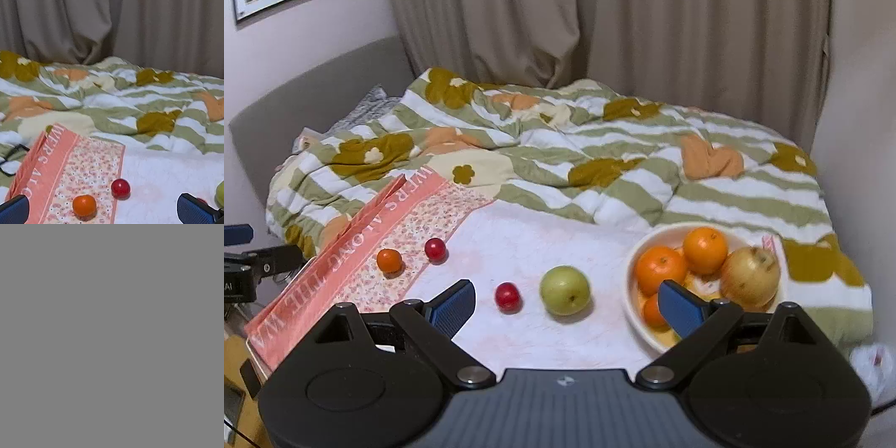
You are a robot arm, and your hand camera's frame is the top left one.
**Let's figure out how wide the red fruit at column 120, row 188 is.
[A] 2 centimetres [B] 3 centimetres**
B

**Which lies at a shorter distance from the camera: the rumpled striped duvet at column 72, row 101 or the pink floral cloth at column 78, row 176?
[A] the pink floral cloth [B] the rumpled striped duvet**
A

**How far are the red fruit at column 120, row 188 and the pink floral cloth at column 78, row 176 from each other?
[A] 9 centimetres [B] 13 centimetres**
A

